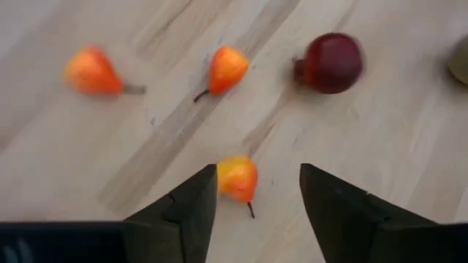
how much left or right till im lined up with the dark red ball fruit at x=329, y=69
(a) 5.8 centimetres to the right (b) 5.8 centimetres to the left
a
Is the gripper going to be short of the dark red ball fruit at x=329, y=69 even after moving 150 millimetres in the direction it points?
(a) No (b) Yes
a
